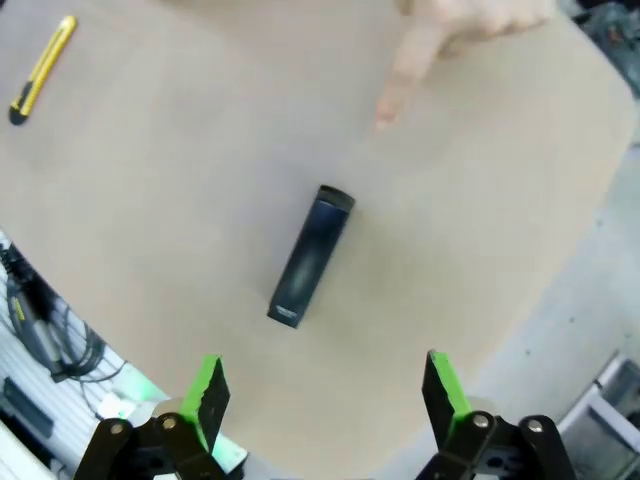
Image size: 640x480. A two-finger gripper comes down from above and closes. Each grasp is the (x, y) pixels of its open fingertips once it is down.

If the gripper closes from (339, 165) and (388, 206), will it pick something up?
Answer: No

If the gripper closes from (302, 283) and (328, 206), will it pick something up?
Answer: No

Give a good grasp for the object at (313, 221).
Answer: [[280, 247], [336, 272]]

